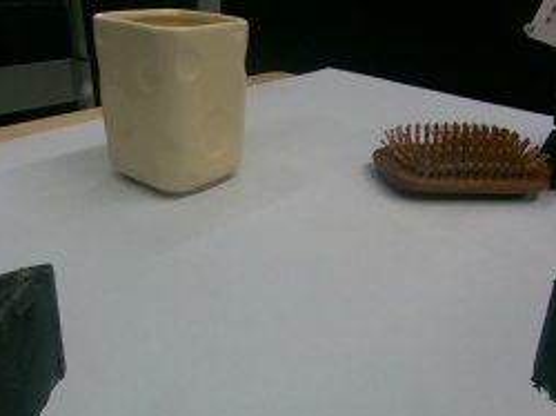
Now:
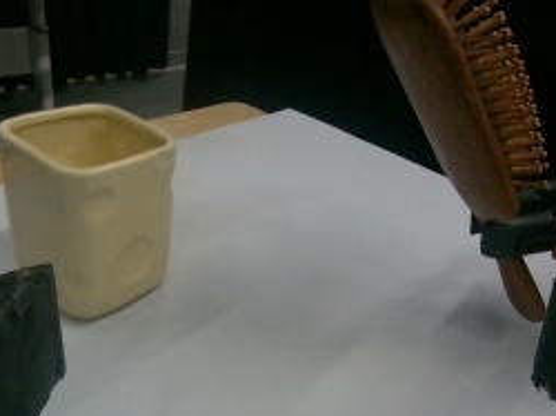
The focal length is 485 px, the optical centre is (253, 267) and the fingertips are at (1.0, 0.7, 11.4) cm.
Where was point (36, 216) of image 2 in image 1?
[127, 91]
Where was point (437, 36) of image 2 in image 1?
out of view
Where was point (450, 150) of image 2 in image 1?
out of view
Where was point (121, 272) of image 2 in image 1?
[206, 143]
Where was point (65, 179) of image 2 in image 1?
[158, 36]
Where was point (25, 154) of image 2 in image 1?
[117, 24]
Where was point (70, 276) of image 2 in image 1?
[159, 144]
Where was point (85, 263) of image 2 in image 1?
[176, 126]
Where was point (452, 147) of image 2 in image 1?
out of view
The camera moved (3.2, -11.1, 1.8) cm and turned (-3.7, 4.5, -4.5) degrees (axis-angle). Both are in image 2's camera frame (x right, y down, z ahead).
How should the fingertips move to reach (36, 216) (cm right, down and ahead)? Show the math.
Same point in image 1: (127, 91)
Lens distortion: small
With the camera's turn undone = (127, 91) rotated by (3.7, -4.5, 4.5) degrees = (98, 39)
Disparity in y = 39 - 216 = -177 px
Pixels from centre = 39 - 267 = -228 px
Depth = (focal length * move down - pixels from centre * move ahead) / disparity = (485 * (-11.1) - (-228) * 1.8) / (-177) = (-5383.5 - (-410.4)) / (-177) = -4973.1 / (-177) = 28.1 cm
Right of the camera = (x - centre x) * depth / focal length = (36 - 253) * 28.1 / 485 = -12.6 cm
Down from the camera = (y - centre y) * depth / focal length = (216 - 267) * 28.1 / 485 = -3.0 cm
Offset = (right, down, depth) - fingertips = (-12.6, -3.0, 28.1) - (1.0, 0.7, 11.4) = (-13.6, -3.7, 16.7) cm
Between the fingers? no
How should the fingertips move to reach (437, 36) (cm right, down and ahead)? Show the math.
Same point in image 1: out of view, so can't triangulate
Estimated depth: about 21.2 cm
Right of the camera = (x - centre x) * depth / focal length = (437 - 253) * 21.2 / 485 = 8.0 cm
Down from the camera = (y - centre y) * depth / focal length = (36 - 267) * 21.2 / 485 = -10.1 cm
Offset = (right, down, depth) - fingertips = (8.0, -10.1, 21.2) - (1.0, 0.7, 11.4) = (7.0, -10.8, 9.8) cm
Between the fingers? no
